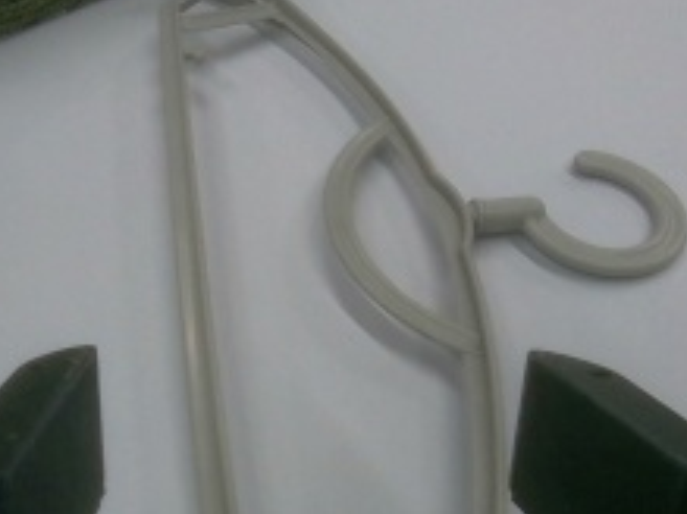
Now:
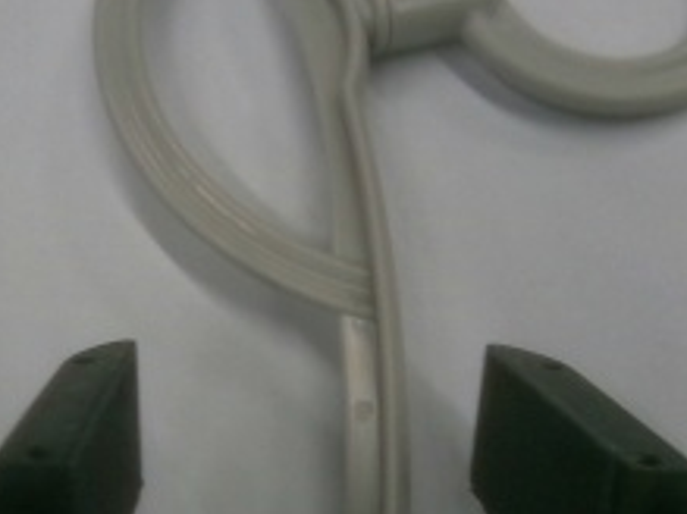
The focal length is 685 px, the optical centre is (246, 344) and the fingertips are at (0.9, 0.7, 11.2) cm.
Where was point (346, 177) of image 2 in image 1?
[464, 291]
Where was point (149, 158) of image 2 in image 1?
[352, 260]
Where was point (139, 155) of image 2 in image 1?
[346, 257]
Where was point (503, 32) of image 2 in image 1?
[545, 229]
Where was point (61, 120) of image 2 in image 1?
[294, 249]
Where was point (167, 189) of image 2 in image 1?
[363, 277]
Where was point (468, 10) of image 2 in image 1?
[526, 217]
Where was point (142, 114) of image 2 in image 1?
[348, 238]
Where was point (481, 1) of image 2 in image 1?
[532, 213]
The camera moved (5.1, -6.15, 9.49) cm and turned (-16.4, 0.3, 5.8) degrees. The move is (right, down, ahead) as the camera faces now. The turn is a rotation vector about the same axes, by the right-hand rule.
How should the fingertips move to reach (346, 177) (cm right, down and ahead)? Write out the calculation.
Match in image 1: (464, 291)
Lens distortion: small
With the camera's turn undone = (464, 291) rotated by (16.4, -0.3, -5.8) degrees = (458, 60)
Parallax in y = 60 - 177 = -117 px
Pixels from centre = 60 - 344 = -284 px
Depth = (focal length * move down - pixels from centre * move ahead) / parallax = (685 * (-6.15) - (-284) * 9.49) / (-117) = (-4212.75 - (-2695.16)) / (-117) = -1517.59 / (-117) = 13.0 cm
Right of the camera = (x - centre x) * depth / focal length = (346 - 246) * 13.0 / 685 = 1.9 cm
Down from the camera = (y - centre y) * depth / focal length = (177 - 344) * 13.0 / 685 = -3.2 cm
Offset = (right, down, depth) - fingertips = (1.9, -3.2, 13.0) - (0.9, 0.7, 11.2) = (1.0, -3.9, 1.8) cm
Between the fingers? no
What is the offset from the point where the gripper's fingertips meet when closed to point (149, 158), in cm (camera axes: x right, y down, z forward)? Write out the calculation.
Match in image 1: (352, 260)
Lens distortion: small
With the camera's turn undone = (352, 260) rotated by (16.4, -0.3, -5.8) degrees = (337, 37)
Parallax in x = 337 - 149 = 188 px
Pixels from centre = 337 - 246 = 91 px
Depth = (focal length * move right - pixels from centre * move ahead) / parallax = (685 * 5.1 - 91 * 9.49) / 188 = (3493.5 - 863.59) / 188 = 2629.91 / 188 = 14.0 cm
Right of the camera = (x - centre x) * depth / focal length = (149 - 246) * 14.0 / 685 = -2.0 cm
Down from the camera = (y - centre y) * depth / focal length = (158 - 344) * 14.0 / 685 = -3.8 cm
Offset = (right, down, depth) - fingertips = (-2.0, -3.8, 14.0) - (0.9, 0.7, 11.2) = (-2.9, -4.5, 2.8) cm
Between the fingers? no
